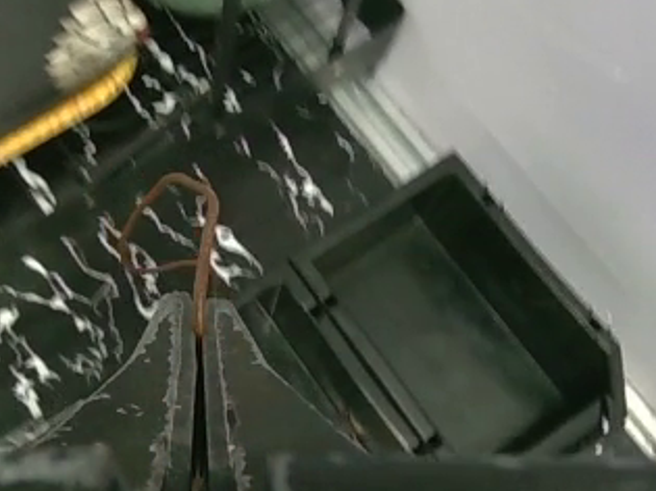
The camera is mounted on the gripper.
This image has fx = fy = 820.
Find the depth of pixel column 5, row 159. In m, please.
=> 0.493 meters
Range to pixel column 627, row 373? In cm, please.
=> 58.9 centimeters
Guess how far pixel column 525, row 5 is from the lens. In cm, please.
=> 46.9 centimeters
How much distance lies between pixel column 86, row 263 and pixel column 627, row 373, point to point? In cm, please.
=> 37.2 centimeters
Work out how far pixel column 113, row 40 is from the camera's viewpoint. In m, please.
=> 0.527 meters
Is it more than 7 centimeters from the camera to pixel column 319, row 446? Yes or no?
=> Yes
